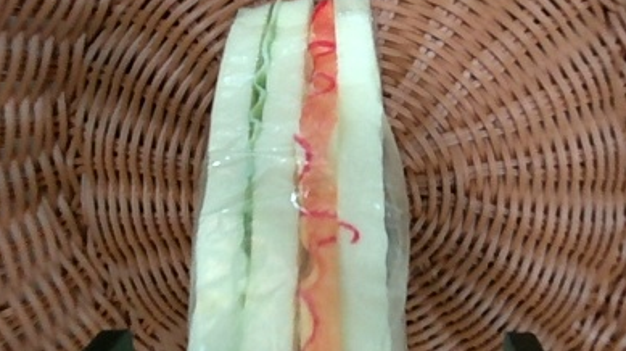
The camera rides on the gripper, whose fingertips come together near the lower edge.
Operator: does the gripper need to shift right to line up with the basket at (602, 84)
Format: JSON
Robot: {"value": true}
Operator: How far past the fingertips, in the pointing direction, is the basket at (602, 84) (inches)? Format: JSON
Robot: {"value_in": 2.9}
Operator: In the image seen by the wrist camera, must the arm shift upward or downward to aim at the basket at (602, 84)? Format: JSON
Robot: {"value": "up"}
